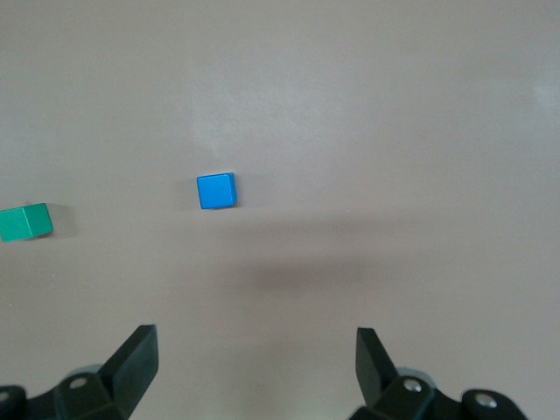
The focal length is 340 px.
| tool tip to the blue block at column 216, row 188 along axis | 35.7 cm |
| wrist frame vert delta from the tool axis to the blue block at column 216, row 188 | 5.3 cm up |
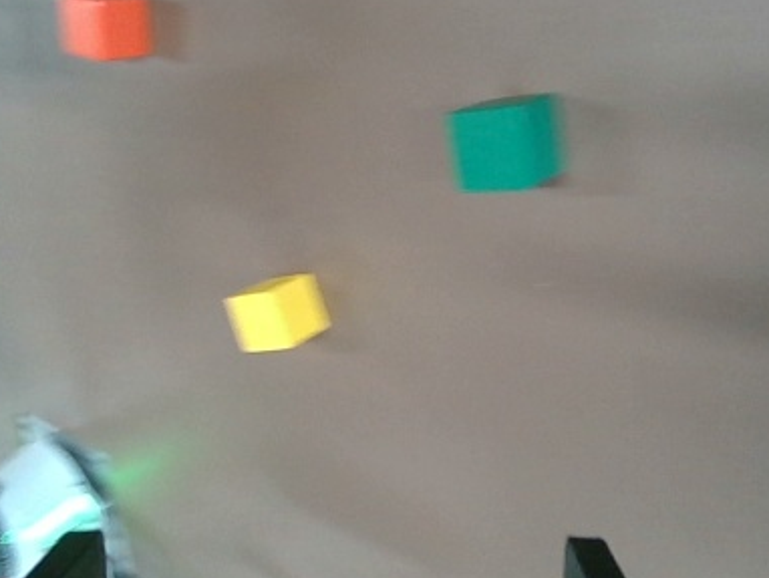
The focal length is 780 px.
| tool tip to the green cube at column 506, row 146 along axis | 29.8 cm |
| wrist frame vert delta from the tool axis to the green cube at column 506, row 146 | 9.7 cm up |
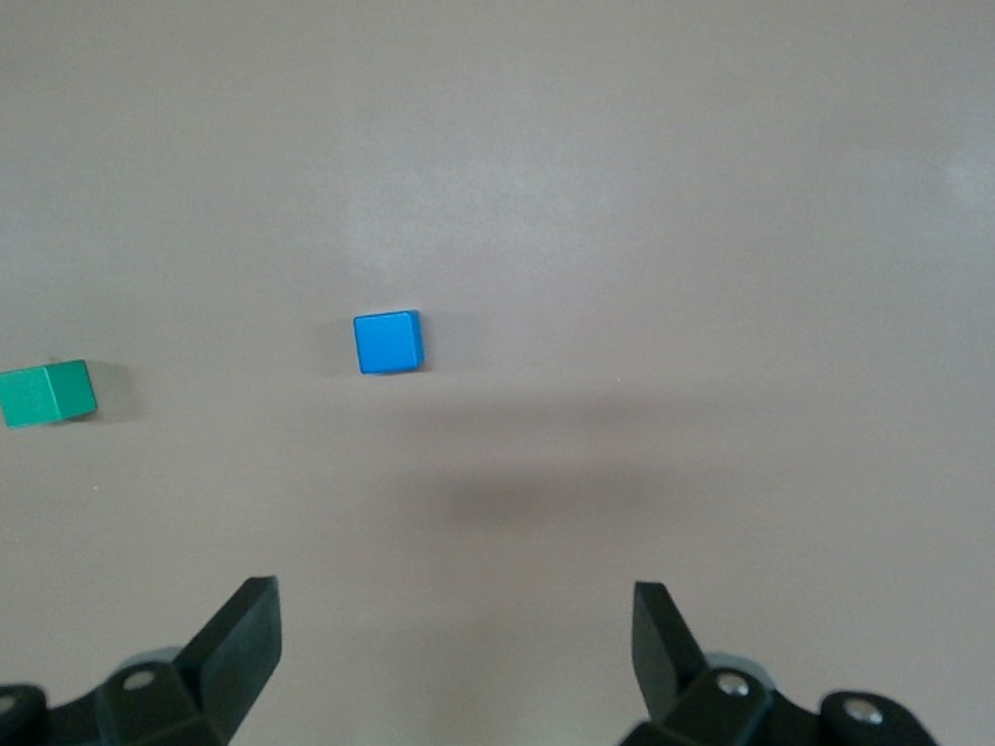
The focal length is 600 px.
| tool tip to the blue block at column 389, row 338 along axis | 36.0 cm |
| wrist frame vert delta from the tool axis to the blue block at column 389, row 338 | 5.1 cm up |
